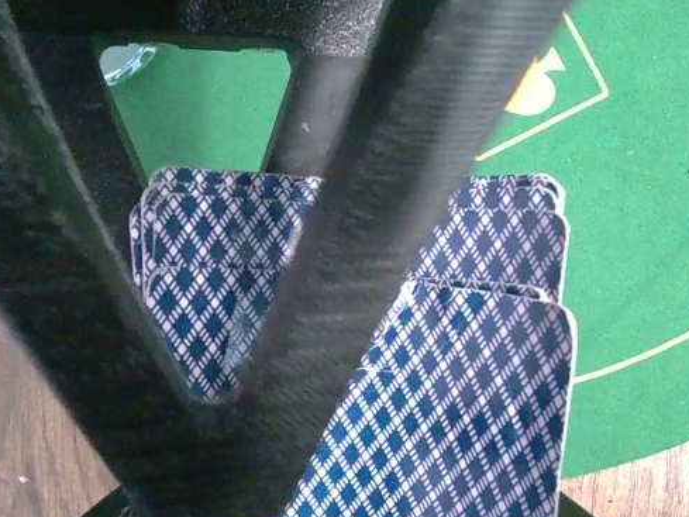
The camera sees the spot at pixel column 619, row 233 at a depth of twenty-one centimetres.
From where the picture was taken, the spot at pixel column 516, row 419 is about seven centimetres away.
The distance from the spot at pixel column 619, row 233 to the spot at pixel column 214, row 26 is eighteen centimetres.
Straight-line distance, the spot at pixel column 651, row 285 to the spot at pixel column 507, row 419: seventeen centimetres.
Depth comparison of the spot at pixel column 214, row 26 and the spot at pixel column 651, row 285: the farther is the spot at pixel column 651, row 285.
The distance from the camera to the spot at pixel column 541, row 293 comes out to seven centimetres.
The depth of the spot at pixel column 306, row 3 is nine centimetres.
